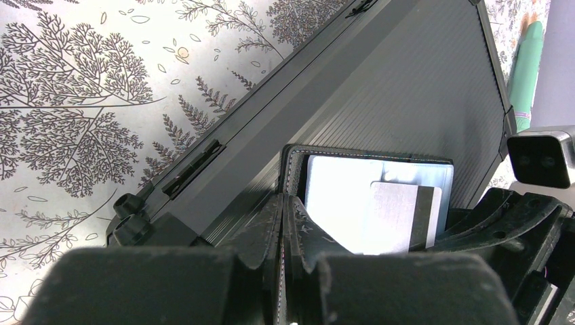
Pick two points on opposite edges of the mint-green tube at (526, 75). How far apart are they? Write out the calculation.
True size ≈ 3.9 cm
Endpoints: (513, 74), (536, 77)
Size in the image = √((536 - 513)² + (77 - 74)²) = 23 px
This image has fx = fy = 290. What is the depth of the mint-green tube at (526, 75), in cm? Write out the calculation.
Distance from the camera = focal length · true size / size in the image = 290 · 3.9 / 23 = 49.2 cm
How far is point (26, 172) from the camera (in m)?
0.17
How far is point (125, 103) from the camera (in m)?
0.19
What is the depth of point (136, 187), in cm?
20.4
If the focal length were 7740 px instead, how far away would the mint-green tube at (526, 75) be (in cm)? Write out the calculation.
Distance from the camera = focal length · true size / size in the image = 7740 · 3.9 / 23 = 1312.4 cm
